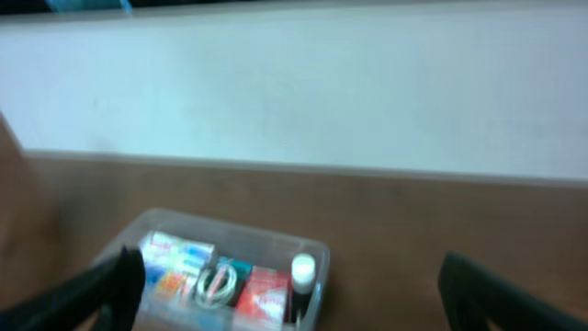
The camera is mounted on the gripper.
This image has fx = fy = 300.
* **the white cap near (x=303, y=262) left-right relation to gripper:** right
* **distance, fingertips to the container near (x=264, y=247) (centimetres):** 38.2
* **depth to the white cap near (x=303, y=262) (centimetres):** 37.1
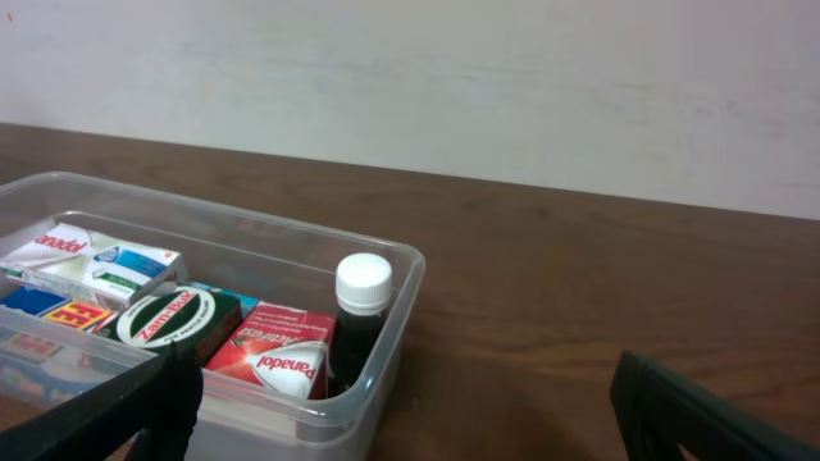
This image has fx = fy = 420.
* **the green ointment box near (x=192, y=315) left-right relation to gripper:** left
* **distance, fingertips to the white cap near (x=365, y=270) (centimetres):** 12.3
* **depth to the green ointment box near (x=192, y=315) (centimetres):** 26.1
